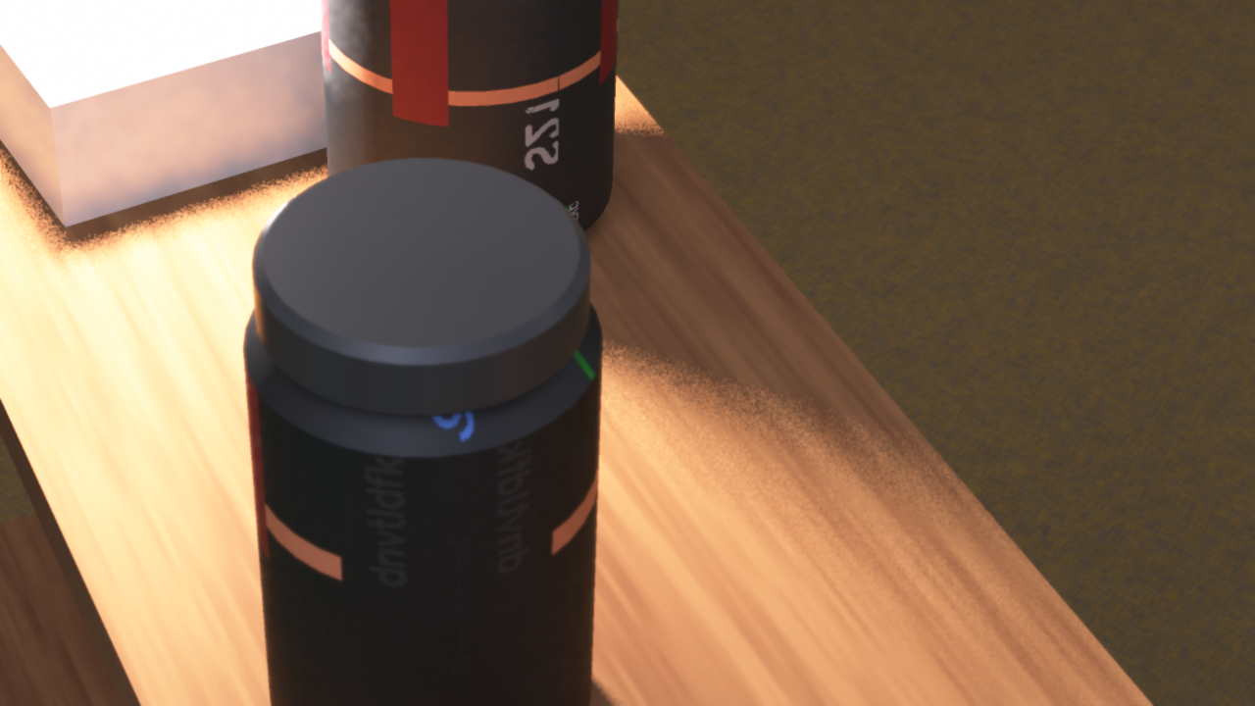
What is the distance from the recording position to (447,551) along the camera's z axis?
0.46 m

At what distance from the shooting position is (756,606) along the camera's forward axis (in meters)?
0.55

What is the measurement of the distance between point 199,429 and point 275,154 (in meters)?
0.10

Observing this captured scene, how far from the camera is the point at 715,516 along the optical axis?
57.5 cm

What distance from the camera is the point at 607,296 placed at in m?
0.64

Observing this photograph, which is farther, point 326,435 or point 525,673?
point 525,673

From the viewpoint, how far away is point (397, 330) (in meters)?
0.44

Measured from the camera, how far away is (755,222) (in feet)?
8.77

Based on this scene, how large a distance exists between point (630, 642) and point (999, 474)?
6.145 ft

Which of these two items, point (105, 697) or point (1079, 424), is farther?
point (1079, 424)

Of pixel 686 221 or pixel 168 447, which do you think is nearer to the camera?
pixel 168 447

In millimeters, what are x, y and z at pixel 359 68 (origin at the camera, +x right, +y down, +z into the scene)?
(-62, -66, 608)

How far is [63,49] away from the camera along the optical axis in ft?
2.12

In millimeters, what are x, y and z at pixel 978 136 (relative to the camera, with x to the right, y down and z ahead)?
(373, -230, 2806)

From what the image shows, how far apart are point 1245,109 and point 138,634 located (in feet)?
8.10

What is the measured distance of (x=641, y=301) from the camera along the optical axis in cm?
63.3

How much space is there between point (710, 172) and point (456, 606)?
2.29 m
